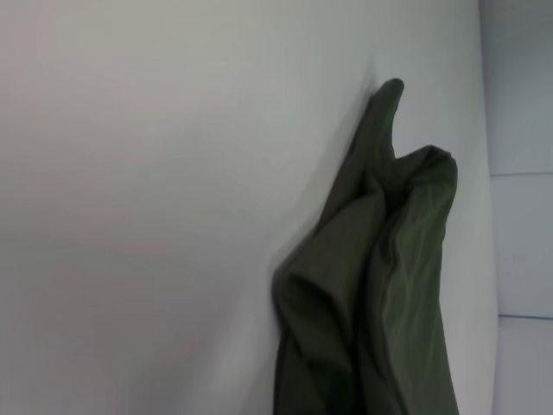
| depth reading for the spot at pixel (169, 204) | 12.7 centimeters. |
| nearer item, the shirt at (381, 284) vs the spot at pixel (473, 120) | The shirt at (381, 284). |
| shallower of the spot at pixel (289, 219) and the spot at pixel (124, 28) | The spot at pixel (124, 28). |
